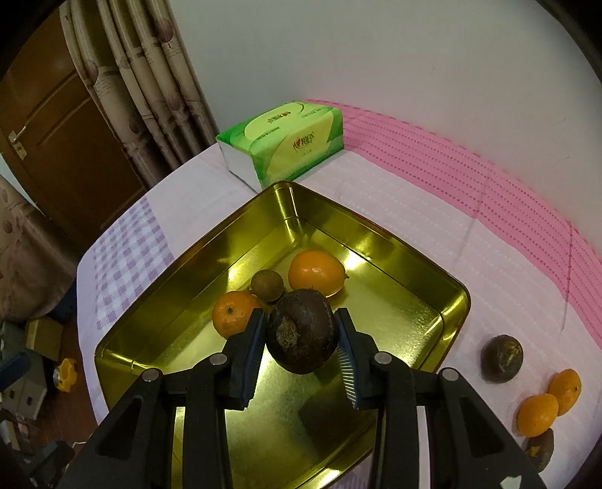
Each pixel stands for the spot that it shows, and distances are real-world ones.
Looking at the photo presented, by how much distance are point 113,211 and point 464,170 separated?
129.2 cm

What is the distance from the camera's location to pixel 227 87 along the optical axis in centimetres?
60.3

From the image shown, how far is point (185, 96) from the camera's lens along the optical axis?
0.745 metres

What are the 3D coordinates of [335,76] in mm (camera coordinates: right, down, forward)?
(66, -328, 333)

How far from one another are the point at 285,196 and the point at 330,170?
9.5 cm

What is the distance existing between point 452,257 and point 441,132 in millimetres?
230

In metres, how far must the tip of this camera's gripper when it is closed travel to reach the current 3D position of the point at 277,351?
0.031

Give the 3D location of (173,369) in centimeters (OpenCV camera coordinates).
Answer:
(-10.8, 9.9, 15.9)

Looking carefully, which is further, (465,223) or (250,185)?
(250,185)

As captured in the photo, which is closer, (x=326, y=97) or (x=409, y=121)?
(x=409, y=121)

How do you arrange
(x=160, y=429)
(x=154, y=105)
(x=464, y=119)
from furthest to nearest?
(x=154, y=105) → (x=464, y=119) → (x=160, y=429)

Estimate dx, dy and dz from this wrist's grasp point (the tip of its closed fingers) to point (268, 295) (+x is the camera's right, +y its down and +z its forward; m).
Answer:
(-0.024, -0.007, 0.037)

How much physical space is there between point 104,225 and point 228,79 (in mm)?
899

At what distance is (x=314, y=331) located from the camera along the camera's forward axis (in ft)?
0.323

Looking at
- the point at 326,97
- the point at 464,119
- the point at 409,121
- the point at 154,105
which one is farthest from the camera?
the point at 154,105

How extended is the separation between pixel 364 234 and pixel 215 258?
4.70 inches

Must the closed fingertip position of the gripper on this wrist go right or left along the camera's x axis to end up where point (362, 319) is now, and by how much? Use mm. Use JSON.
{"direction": "right", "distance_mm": 44}

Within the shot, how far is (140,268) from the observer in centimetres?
23.1

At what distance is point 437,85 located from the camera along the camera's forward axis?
0.725 feet

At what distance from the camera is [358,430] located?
11.8cm

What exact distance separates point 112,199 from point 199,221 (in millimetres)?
987

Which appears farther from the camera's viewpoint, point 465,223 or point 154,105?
point 154,105

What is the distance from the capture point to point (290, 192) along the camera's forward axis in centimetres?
19.6

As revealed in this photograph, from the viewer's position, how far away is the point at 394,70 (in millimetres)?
251

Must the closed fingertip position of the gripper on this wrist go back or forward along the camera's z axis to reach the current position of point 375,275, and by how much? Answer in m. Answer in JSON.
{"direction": "forward", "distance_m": 0.046}

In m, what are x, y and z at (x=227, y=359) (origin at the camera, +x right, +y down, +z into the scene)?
(-0.027, 0.039, 0.076)

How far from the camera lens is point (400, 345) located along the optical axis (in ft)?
0.468
